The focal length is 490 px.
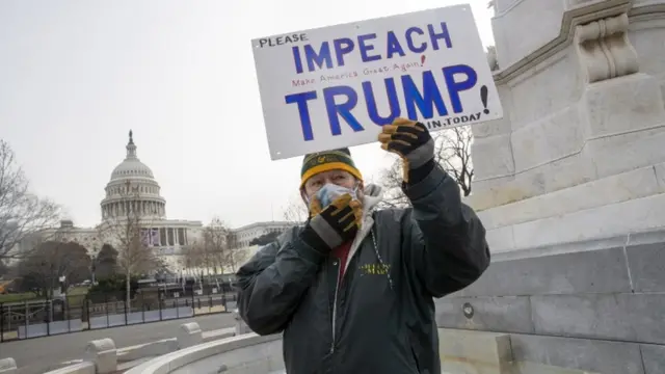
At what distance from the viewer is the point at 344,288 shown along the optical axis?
1957 mm

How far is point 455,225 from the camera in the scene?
177 centimetres

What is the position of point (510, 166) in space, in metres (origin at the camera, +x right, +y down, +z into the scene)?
(2.26, -0.26, 6.27)

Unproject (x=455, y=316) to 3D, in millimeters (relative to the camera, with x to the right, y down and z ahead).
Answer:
(1239, 1301, 4965)

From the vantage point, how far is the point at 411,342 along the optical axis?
1.86 metres

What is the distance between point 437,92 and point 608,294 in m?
1.93

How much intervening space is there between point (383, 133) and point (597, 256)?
232cm

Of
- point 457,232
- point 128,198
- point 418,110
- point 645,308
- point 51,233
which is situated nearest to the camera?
point 457,232

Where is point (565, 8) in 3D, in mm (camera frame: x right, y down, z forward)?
(2535, -1936, 5363)

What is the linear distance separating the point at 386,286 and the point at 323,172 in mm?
620

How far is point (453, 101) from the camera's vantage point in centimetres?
263

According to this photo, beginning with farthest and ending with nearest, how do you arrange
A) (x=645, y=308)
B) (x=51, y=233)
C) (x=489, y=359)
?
1. (x=51, y=233)
2. (x=489, y=359)
3. (x=645, y=308)

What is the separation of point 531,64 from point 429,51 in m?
3.84

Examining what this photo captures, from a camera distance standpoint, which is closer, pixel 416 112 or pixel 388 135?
pixel 388 135

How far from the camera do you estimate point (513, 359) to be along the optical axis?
411 cm

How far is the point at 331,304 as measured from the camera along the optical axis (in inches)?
77.0

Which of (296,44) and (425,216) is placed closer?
(425,216)

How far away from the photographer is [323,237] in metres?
2.00

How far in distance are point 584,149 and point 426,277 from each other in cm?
369

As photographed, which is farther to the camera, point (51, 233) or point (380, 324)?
point (51, 233)

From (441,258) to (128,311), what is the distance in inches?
1310

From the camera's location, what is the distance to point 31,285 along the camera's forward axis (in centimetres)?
5597

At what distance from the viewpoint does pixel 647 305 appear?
308 centimetres
